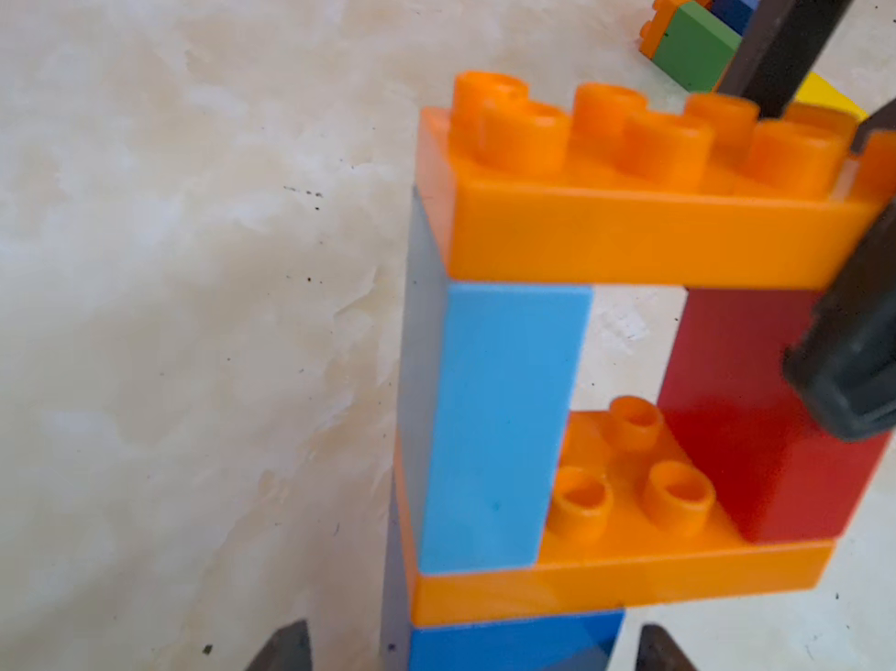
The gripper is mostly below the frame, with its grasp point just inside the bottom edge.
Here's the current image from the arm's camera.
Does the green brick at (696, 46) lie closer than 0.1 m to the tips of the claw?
No.
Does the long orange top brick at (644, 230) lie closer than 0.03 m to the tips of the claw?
No.
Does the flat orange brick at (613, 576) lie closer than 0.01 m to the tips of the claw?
No.
